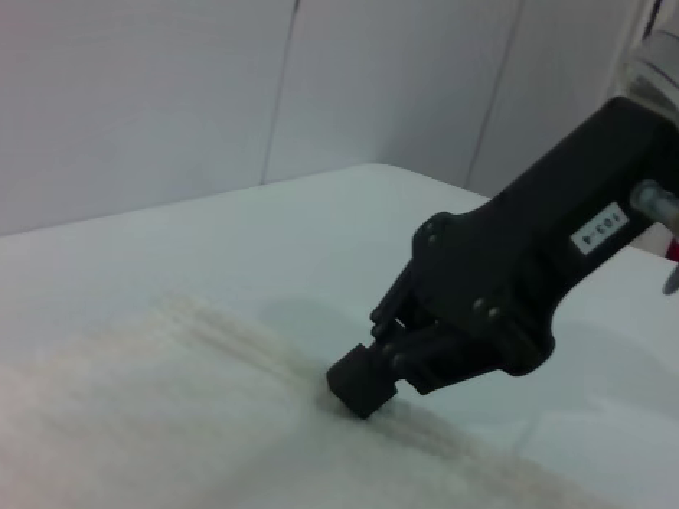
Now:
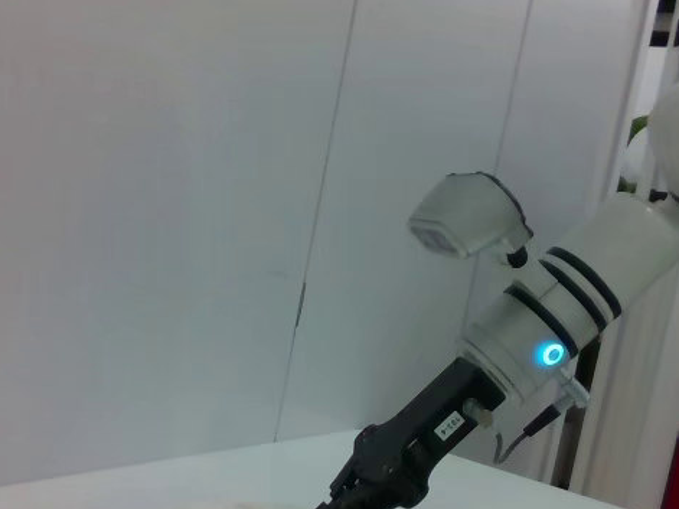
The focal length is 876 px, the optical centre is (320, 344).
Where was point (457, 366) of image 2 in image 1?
[618, 116]
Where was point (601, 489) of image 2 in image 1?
hidden
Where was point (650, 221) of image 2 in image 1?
out of view
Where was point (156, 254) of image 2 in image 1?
out of view
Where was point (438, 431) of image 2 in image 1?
[578, 239]
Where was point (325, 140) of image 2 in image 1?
out of view
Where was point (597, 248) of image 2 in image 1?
out of view
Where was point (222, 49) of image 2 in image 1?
out of view
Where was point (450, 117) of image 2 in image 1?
out of view
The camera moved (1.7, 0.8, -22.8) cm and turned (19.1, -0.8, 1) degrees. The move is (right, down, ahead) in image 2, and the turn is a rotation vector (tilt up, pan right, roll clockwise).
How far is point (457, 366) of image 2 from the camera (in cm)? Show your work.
Match in image 1: (618, 116)
Lens distortion: small
With the camera's turn undone = (618, 116) rotated by (-19.1, 0.8, -1) degrees = (621, 408)
Shift in x = 621 − 457 = 164 px
Pixels from centre = 621 − 320 = 301 px
Depth = (focal length × move right − pixels from centre × move ahead) / shift = (876 × 1.7 − 301 × (-22.8)) / 164 = (1489.2 − (-6862.8)) / 164 = 8352 / 164 = 50.9 cm
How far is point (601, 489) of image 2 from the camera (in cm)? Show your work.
Match in image 1: hidden, so can't triangulate
Depth by eye ≈ 251.8 cm
